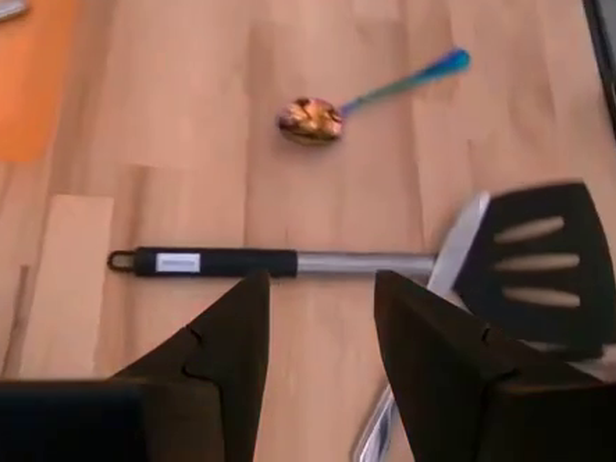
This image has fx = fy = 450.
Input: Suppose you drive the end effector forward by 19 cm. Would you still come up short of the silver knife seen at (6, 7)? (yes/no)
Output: Yes.
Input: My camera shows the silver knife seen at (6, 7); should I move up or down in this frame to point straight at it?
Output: Up.
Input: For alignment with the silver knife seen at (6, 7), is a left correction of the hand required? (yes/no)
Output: Yes.
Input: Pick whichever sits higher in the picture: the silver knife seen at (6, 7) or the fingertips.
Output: The silver knife seen at (6, 7).
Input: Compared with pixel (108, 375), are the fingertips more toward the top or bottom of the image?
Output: Top.
